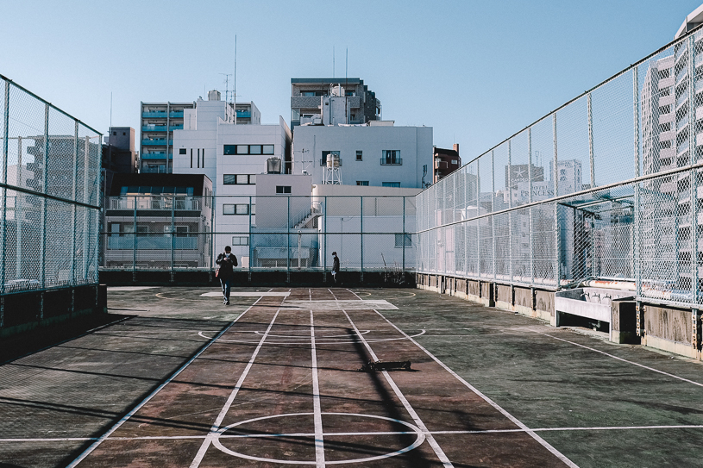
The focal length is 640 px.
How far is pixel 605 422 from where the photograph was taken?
6915mm

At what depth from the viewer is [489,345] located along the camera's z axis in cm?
1288

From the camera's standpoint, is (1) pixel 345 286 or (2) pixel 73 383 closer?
(2) pixel 73 383

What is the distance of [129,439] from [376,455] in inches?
95.9

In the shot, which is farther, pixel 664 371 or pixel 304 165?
pixel 304 165

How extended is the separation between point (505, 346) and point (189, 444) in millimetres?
8117

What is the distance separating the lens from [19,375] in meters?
9.72

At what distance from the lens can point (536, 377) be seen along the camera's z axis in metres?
9.49

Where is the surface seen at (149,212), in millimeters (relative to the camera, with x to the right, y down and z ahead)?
(-16503, -1759, 52315)

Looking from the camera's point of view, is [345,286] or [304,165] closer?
[345,286]

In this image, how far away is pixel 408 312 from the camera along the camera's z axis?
792 inches

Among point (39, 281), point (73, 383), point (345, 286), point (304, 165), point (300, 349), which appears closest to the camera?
point (73, 383)

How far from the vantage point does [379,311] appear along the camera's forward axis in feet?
66.7

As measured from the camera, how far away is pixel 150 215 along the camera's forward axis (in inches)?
2062

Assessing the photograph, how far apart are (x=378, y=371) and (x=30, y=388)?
4.94 metres

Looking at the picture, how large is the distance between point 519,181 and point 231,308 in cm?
1002

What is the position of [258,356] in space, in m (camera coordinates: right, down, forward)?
(-1.64, 2.15, 11.30)

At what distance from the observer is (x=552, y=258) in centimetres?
1772

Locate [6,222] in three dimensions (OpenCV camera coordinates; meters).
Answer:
(-6.97, -0.23, 12.90)

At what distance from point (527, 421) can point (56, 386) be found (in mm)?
6317

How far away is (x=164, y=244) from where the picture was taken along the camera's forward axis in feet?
126

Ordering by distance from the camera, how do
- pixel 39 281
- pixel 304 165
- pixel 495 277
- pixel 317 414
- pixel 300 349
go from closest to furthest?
pixel 317 414
pixel 300 349
pixel 39 281
pixel 495 277
pixel 304 165

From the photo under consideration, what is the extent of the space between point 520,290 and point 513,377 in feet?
33.8
